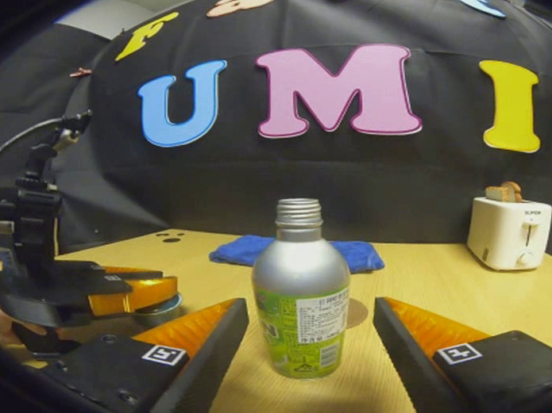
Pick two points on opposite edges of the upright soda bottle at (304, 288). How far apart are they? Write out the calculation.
True span ~ 6.6 cm
Opposite edges: (253, 288), (349, 288)
Apparent span = 349 - 253 = 96 px
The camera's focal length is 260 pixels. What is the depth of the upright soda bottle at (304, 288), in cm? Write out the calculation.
Depth = focal length * true span / apparent span = 260 * 6.6 / 96 = 17.9 cm
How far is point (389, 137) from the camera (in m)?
0.56
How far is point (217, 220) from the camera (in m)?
0.76
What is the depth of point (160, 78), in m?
0.62
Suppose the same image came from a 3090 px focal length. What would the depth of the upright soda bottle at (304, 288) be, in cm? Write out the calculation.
Depth = focal length * true span / apparent span = 3090 * 6.6 / 96 = 212.4 cm
